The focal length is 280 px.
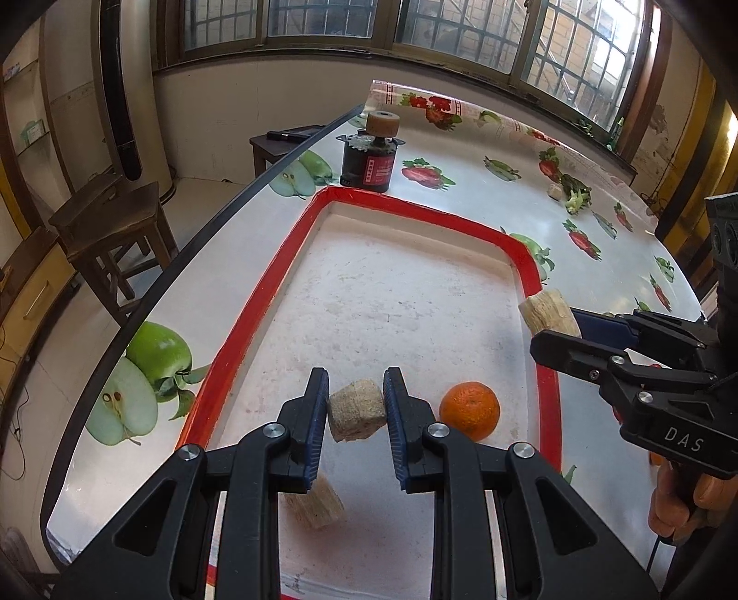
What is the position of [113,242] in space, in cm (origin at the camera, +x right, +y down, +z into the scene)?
(-75.7, -19.1, 64.0)

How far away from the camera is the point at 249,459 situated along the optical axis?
0.07 meters

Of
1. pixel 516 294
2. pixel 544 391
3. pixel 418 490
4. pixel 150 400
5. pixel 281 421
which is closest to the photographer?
pixel 418 490

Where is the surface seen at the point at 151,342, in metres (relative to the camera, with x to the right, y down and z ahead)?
(-0.130, 0.025, 0.147)

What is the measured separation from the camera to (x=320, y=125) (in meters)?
1.22

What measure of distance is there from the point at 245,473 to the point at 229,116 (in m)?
1.75

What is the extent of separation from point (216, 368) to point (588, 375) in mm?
184

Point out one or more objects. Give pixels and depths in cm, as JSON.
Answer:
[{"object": "red tray", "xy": [252, 342], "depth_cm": 17.3}]

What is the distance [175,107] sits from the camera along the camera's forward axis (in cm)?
119.7

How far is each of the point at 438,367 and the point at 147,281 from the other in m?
1.38

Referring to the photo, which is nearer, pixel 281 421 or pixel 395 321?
pixel 281 421

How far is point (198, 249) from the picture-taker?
19.4 cm

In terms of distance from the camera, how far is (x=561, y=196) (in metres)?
0.42

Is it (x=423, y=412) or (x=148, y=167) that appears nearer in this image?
(x=423, y=412)

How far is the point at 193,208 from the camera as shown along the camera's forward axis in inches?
57.50

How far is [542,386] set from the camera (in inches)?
6.42

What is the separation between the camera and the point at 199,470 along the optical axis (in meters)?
0.06

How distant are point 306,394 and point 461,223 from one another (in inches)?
8.39
